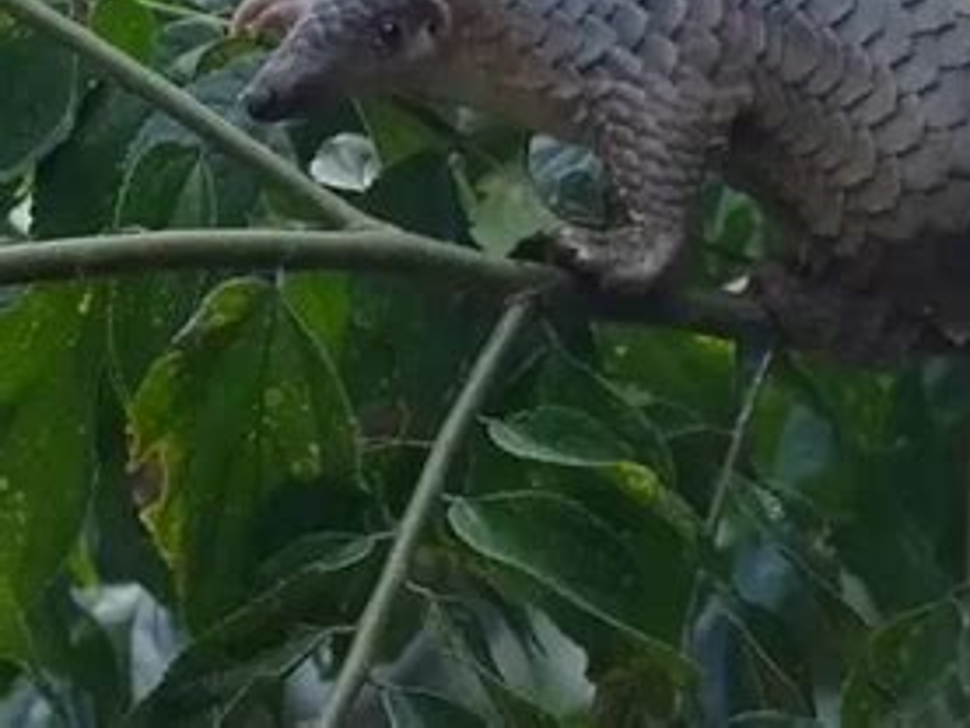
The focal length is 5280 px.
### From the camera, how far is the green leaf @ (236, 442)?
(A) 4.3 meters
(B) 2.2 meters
B

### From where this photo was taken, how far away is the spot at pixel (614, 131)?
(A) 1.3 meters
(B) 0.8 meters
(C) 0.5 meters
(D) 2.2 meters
D

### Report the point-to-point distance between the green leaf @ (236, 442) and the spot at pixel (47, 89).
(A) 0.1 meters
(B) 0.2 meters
B

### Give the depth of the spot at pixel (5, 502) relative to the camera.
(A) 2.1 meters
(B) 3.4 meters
A

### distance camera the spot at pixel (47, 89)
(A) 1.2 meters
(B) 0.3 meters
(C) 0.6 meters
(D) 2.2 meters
D

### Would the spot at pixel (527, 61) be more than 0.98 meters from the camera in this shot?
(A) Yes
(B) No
A

